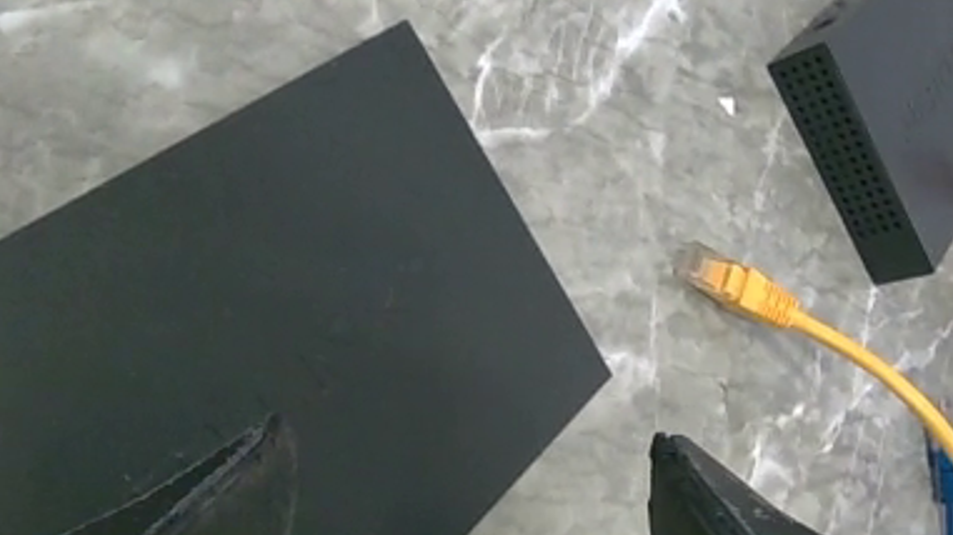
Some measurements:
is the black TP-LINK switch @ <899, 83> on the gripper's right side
Yes.
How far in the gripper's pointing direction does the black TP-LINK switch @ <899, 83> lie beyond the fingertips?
Looks like 9.3 inches.
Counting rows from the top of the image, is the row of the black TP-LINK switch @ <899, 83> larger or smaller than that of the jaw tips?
The row number is smaller for the black TP-LINK switch @ <899, 83>.
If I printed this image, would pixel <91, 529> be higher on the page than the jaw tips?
No.
